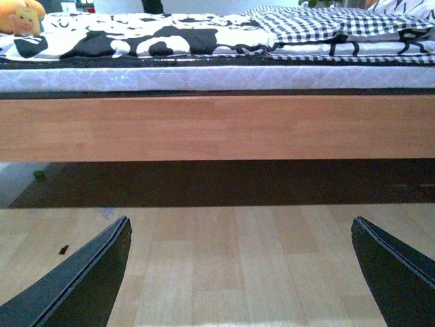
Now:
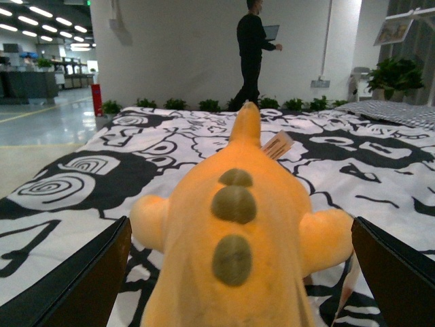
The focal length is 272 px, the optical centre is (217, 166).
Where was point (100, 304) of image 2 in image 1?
on the gripper
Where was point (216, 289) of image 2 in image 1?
out of view
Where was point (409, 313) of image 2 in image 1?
on the gripper
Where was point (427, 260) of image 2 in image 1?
on the gripper
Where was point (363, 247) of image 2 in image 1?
on the gripper
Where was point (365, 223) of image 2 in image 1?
on the gripper
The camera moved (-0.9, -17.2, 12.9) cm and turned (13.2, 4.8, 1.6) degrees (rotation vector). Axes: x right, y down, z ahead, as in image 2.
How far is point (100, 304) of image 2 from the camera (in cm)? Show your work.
In image 1: it moves with the camera, so can't triangulate
Depth: about 8.0 cm
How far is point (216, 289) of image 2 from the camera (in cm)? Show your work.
In image 1: out of view, so can't triangulate
Depth: about 10.8 cm
